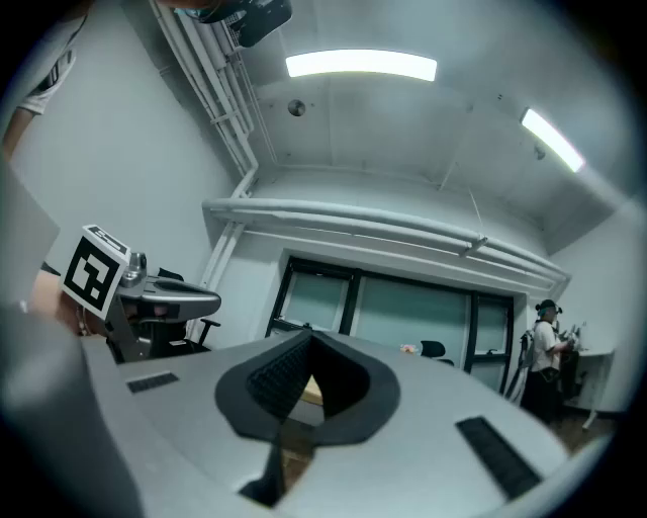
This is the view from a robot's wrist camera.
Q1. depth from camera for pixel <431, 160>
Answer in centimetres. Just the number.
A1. 152

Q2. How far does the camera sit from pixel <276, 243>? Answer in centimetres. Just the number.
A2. 186

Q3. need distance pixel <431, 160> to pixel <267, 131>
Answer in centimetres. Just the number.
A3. 216

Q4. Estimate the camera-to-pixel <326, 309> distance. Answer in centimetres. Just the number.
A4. 182

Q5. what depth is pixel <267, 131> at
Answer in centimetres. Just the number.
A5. 159

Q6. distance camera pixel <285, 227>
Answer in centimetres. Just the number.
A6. 182

